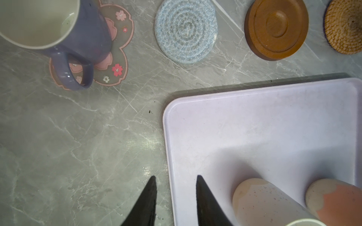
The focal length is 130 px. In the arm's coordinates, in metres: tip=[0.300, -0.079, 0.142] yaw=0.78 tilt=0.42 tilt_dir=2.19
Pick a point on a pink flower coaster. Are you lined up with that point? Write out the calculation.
Pink flower coaster: at (117, 68)
Where the gripper would land: (169, 138)
Offset right in the picture: about -0.085 m
Offset up in the picture: about 0.111 m
Picture right, in the arm's axes = (cos(yaw), sin(yaw)) = (cos(0.78), sin(0.78)) = (0.711, 0.703)
Picture up, in the arm's axes = (-sin(yaw), cos(yaw)) = (-0.703, 0.711)
Move = offset right * picture right + offset up * picture up = -0.085 * (0.711, 0.703) + 0.111 * (-0.703, 0.711) = (-0.138, 0.019) m
New position = tip + move = (0.300, -0.079) + (-0.138, 0.019) = (0.162, -0.060) m
Length of the move = sqrt((-0.138)^2 + 0.019^2) = 0.139 m
Lined up (within 0.02 m)? 0.139 >= 0.02, so no
